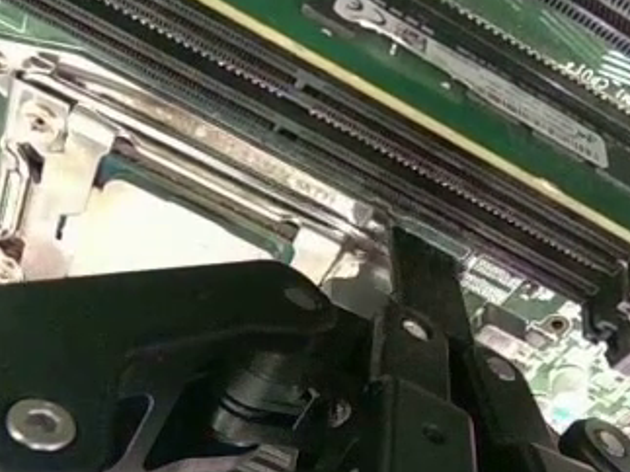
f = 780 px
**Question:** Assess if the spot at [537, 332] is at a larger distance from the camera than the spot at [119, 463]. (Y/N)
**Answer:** Y

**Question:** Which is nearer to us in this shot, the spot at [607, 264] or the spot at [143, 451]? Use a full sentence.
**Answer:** Between the spot at [607, 264] and the spot at [143, 451], the one that comes first in depth is the spot at [143, 451].

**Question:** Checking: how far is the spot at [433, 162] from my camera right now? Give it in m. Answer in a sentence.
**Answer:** The distance from the camera to the spot at [433, 162] comes out to 0.144 meters.

